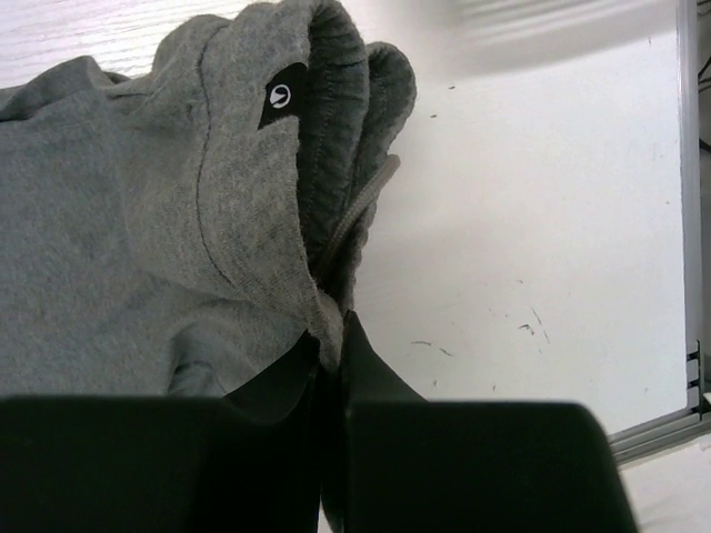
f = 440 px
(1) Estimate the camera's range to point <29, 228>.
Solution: 25.2 cm
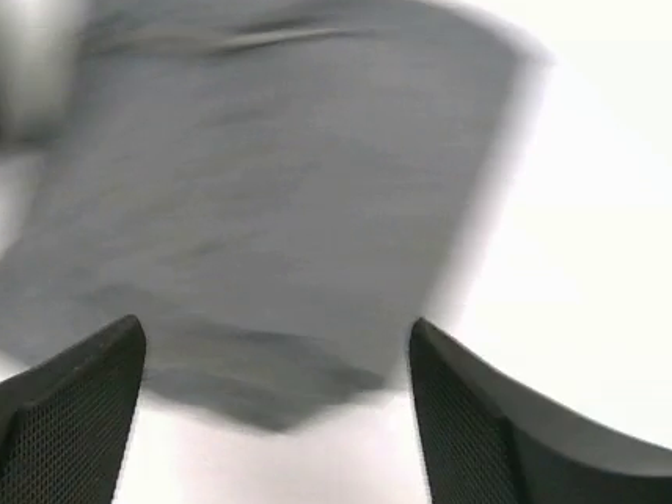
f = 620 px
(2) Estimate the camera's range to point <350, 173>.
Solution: 34.5 cm
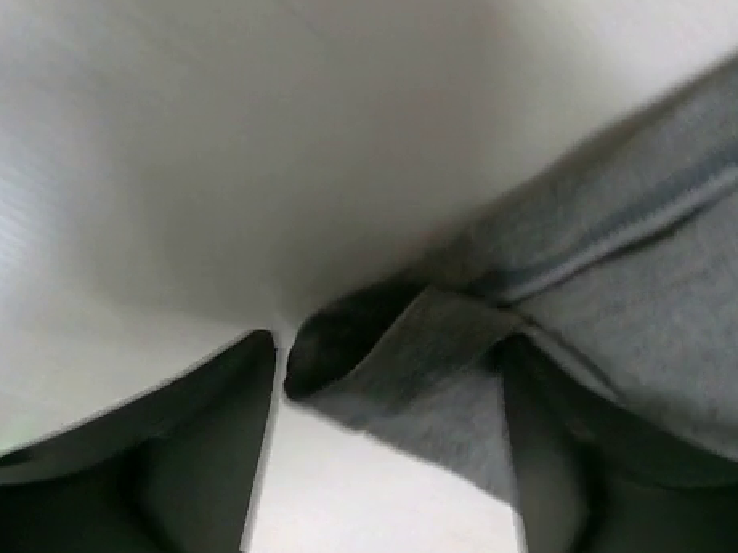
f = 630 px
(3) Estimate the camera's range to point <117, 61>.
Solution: 10.5 cm
